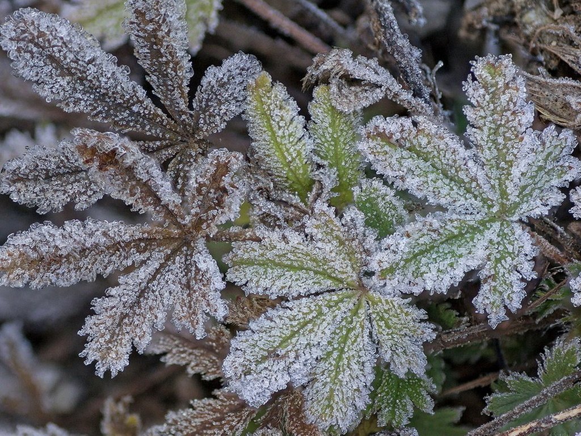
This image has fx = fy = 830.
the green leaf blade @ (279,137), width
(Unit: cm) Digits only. 1.0
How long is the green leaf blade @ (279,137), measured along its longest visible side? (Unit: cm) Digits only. 2.3
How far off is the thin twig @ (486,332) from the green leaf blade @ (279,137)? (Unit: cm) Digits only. 5.3
